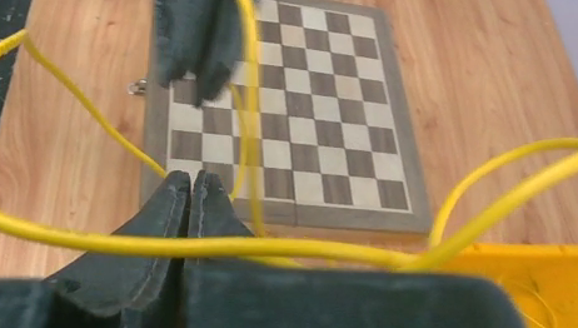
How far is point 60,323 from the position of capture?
1.52 inches

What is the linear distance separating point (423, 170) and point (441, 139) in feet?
0.261

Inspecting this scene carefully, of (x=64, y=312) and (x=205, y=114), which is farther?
(x=205, y=114)

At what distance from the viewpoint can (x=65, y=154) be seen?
479 millimetres

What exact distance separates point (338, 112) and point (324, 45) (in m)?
0.088

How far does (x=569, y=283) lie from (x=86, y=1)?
0.562 meters

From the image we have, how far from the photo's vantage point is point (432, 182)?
24.13 inches

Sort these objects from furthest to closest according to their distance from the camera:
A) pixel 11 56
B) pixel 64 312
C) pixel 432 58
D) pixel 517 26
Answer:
pixel 517 26 > pixel 432 58 > pixel 11 56 > pixel 64 312

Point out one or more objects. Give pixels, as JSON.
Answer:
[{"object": "yellow cable", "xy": [115, 242]}]

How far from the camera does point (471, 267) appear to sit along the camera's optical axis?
0.519 meters

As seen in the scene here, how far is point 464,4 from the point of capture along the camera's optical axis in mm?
776

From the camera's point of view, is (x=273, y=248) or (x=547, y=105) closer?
(x=273, y=248)

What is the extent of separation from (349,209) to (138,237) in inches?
17.64

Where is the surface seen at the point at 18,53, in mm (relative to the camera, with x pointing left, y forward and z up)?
(276, 507, 112)

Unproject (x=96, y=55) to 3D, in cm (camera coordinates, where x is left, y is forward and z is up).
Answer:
(20.2, 53.7, 11.4)

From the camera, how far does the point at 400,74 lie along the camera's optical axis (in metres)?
0.639

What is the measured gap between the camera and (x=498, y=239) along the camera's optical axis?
1.995 feet

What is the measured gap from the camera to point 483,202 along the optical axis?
0.622 meters
